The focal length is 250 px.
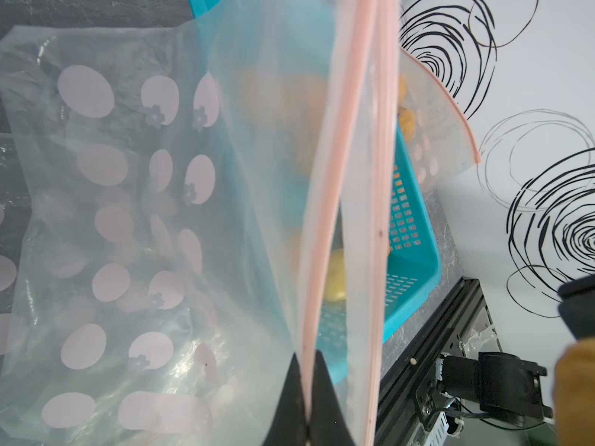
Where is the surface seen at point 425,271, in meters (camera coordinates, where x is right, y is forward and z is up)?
(0.176, 0.336, -0.063)

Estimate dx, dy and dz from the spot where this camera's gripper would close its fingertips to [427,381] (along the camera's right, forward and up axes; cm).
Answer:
(22.1, 32.5, -20.6)

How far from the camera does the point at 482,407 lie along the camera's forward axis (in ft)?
1.222

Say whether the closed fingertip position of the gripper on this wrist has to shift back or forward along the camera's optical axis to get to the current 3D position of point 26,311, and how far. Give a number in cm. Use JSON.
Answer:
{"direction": "forward", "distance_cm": 8.3}

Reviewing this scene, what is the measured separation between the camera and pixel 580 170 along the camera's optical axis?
476mm

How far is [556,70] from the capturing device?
0.470 m

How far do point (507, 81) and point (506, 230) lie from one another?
0.313m

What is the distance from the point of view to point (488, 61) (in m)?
0.541

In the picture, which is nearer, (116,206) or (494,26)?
(116,206)

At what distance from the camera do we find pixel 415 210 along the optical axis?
0.348m

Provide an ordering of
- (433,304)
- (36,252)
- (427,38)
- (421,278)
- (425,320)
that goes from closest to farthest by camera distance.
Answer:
1. (36,252)
2. (421,278)
3. (425,320)
4. (433,304)
5. (427,38)

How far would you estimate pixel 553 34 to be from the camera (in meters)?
0.462

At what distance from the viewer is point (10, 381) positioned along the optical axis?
167 millimetres

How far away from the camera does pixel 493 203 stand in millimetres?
590

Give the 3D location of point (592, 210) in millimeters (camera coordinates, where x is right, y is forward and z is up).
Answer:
(589, 477, 24)

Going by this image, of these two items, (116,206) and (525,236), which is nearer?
(116,206)

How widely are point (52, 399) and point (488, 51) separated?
83.5 cm

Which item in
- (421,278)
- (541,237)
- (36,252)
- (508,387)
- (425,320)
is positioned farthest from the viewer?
(541,237)

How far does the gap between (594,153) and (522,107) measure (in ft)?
0.491

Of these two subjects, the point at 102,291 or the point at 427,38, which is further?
the point at 427,38

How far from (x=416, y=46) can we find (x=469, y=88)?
0.571 feet

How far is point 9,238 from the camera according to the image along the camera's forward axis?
7.17 inches

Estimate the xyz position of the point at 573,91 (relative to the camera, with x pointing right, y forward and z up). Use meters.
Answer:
(0.527, 0.459, 0.234)

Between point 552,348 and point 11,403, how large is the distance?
0.908 meters

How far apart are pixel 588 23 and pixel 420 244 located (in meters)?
0.504

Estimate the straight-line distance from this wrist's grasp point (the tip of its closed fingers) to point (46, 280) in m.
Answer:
0.208

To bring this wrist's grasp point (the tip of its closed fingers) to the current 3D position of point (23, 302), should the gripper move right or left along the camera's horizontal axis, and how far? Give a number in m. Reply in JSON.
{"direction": "left", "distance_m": 0.192}
